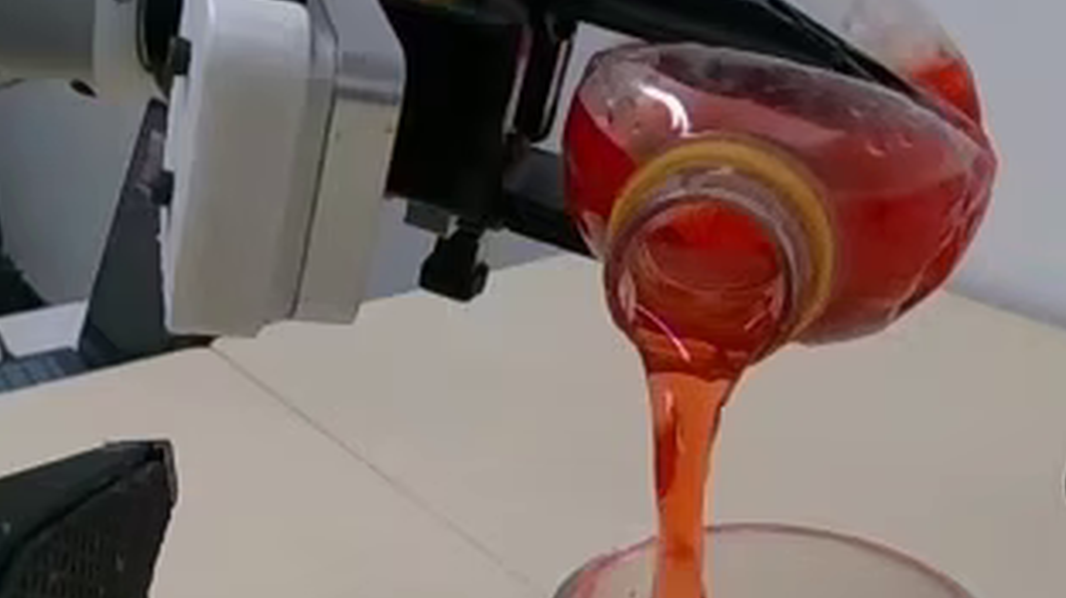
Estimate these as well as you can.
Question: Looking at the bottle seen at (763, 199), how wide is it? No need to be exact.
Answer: 0.04 meters

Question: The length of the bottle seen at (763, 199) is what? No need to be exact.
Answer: 0.06 meters

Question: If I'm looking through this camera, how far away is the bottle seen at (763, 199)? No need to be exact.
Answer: 0.18 meters

